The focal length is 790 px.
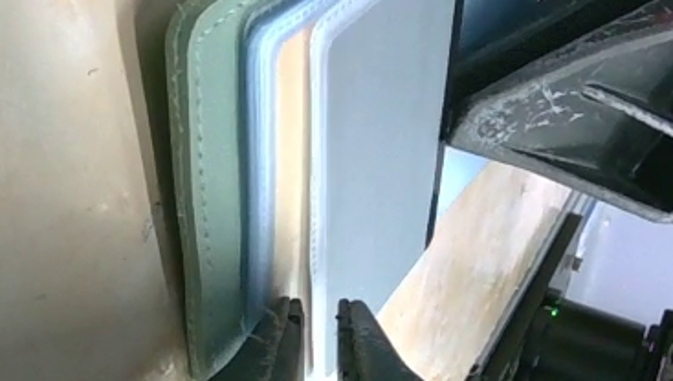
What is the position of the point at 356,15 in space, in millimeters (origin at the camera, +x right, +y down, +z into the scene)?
(3, -29, 134)

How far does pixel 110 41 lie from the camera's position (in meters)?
0.098

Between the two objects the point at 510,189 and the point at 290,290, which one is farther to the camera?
the point at 510,189

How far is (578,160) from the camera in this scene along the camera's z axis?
209 millimetres

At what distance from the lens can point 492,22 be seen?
0.664 feet

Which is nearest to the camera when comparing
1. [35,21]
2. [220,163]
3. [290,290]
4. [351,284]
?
[35,21]

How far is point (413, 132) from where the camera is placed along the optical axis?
7.05 inches

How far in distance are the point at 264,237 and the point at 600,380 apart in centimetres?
35.3

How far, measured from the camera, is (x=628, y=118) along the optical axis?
7.98 inches

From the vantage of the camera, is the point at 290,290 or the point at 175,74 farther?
the point at 290,290

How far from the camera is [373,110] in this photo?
0.155 meters

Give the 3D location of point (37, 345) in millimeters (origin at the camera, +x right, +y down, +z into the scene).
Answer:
(-39, 20, 101)

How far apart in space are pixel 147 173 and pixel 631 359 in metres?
0.385

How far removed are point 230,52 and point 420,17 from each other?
61 millimetres

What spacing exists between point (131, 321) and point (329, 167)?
4.6cm

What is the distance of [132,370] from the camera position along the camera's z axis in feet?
0.400

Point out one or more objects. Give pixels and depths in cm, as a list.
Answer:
- card holder [213,143]: 11.4 cm

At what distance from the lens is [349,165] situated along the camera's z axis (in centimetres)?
15.3
